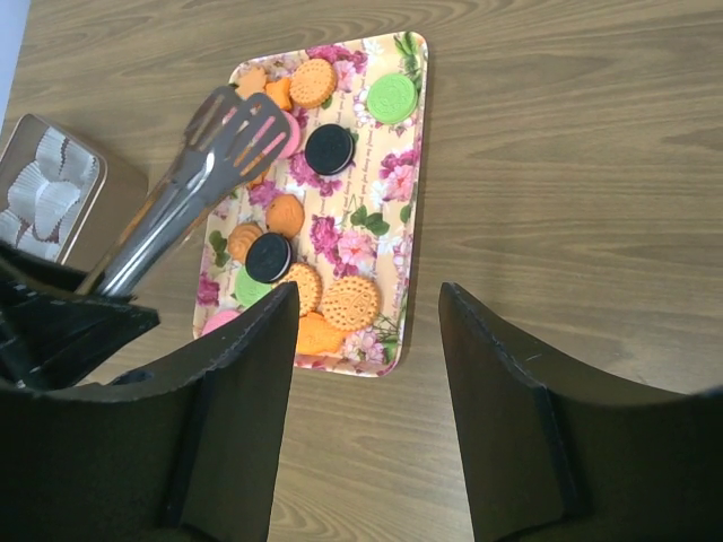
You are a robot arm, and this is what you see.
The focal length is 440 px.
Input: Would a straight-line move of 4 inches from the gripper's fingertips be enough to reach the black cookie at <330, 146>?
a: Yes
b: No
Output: b
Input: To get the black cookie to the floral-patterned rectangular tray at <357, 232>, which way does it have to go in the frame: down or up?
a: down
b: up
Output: a
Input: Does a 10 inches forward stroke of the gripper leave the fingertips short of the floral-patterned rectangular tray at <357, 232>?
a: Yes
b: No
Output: b
